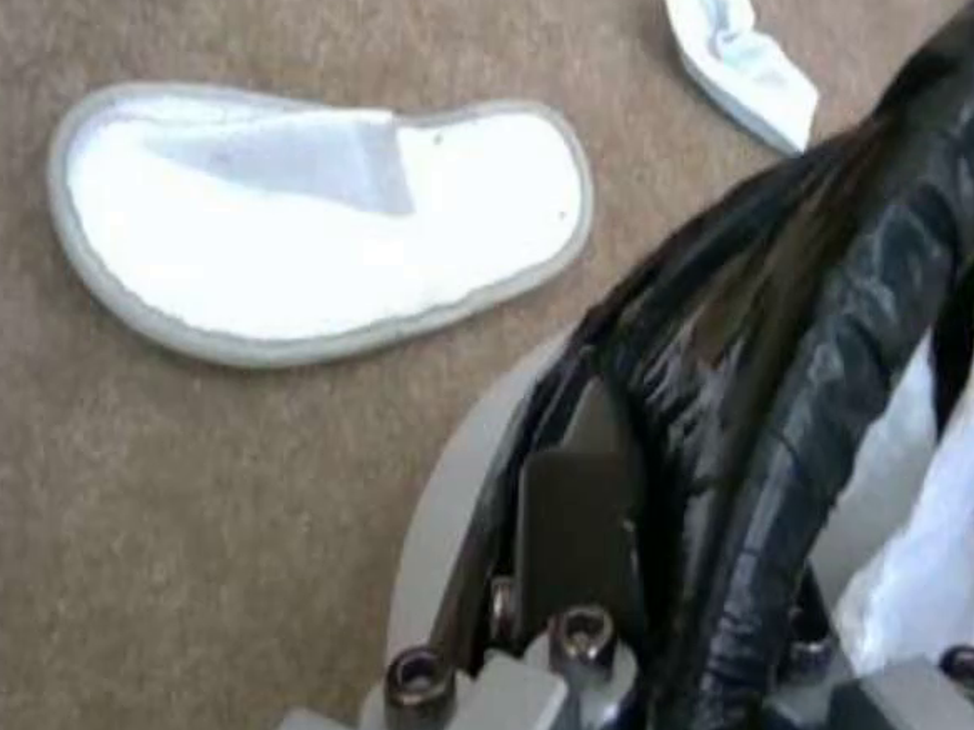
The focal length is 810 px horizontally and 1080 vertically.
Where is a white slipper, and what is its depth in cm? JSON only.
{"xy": [261, 232], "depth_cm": 35.1}
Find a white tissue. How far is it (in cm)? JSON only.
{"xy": [739, 65], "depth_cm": 57.9}
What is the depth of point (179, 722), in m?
0.308
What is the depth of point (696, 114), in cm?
57.1
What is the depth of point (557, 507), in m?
0.116
